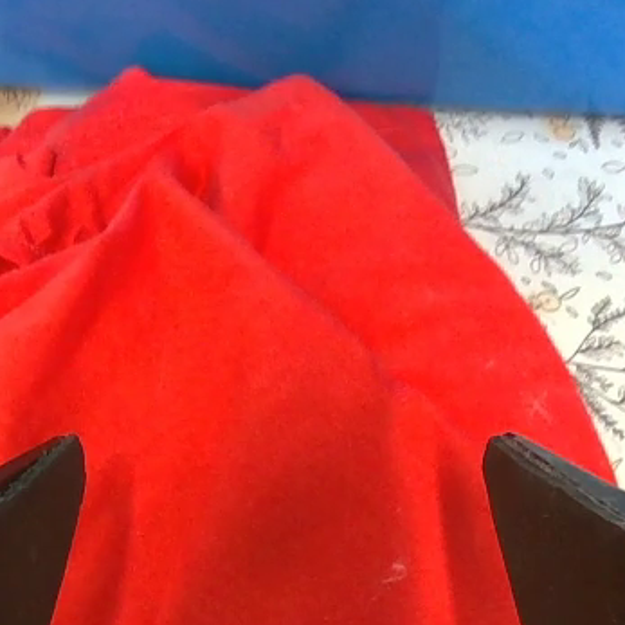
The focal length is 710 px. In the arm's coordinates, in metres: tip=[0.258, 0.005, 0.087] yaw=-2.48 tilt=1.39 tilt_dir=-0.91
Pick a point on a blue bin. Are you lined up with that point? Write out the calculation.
Blue bin: pixel (566, 18)
Where the gripper would land if it went straight down: (279, 520)
Error right in the image: about 0.105 m
Error up in the image: about 0.183 m
Image right, in the arm's axes = (cos(yaw), sin(yaw)) = (cos(-2.48), sin(-2.48)) = (-0.789, -0.614)
Image up, in the arm's axes = (-sin(yaw), cos(yaw)) = (0.614, -0.789)
Move = error right * image right + error up * image up = 0.105 * (-0.789, -0.614) + 0.183 * (0.614, -0.789) = (0.030, -0.209) m
Target = tip + move = (0.258, 0.005) + (0.030, -0.209) = (0.288, -0.204) m
Length of the move = sqrt(0.030^2 + (-0.209)^2) = 0.211 m
Lined up (within 0.02 m)? 0.211 >= 0.02, so no
